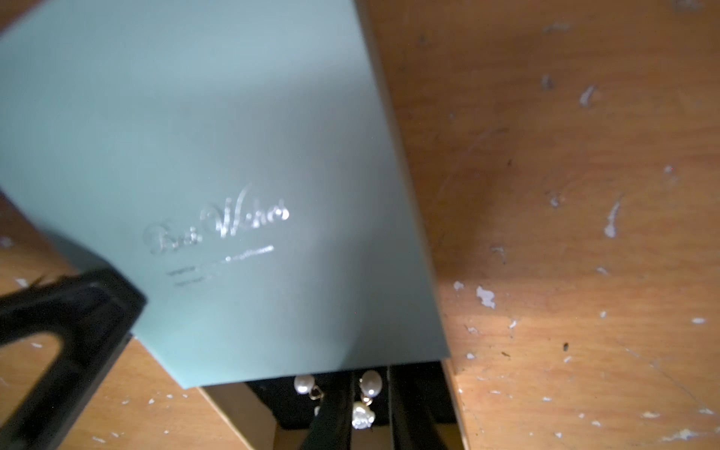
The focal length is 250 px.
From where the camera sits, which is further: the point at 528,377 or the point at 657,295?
the point at 528,377

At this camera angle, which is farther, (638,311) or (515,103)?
(638,311)

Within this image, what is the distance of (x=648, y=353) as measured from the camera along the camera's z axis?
0.10 meters

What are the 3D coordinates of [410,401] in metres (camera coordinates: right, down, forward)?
(0.013, 0.046, 0.069)

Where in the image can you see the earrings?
(362, 417)

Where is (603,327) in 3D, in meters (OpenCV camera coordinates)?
(0.092, 0.037, 0.096)

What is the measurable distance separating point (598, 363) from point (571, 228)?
6.3 cm

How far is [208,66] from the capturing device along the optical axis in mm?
45

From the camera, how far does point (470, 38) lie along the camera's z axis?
65 mm

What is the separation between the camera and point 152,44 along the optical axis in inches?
1.76

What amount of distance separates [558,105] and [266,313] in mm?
94

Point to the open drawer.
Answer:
(272,393)

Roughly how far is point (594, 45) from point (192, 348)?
5.27 inches

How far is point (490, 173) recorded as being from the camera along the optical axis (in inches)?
3.07

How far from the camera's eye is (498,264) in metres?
0.09

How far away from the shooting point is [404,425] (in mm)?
62

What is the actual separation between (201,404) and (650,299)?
23.0cm

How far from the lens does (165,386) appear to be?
157 mm

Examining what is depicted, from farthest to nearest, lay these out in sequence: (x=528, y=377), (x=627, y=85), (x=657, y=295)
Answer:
1. (x=528, y=377)
2. (x=657, y=295)
3. (x=627, y=85)
